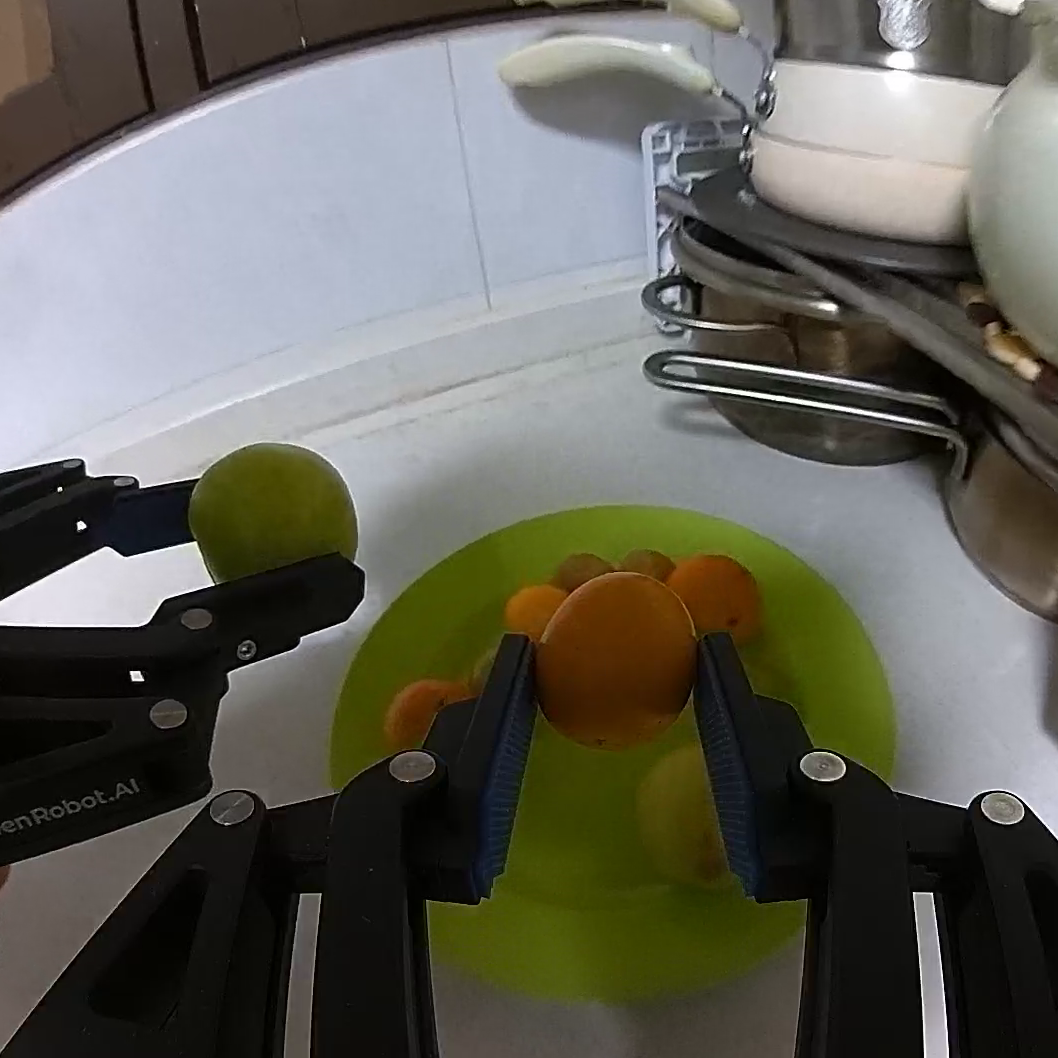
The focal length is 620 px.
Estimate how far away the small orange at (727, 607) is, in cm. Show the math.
Real size ≈ 4.0 cm
Edge pixels: (694, 556), (749, 640)
Size in the image = √((749 − 694)² + (640 − 556)²) = 100 px
Distance from the camera = focal length × real size / size in the image = 620 × 4.0 / 100 = 24.8 cm
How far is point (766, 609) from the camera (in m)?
0.256
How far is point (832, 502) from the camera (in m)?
0.322
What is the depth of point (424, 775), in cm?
7.2
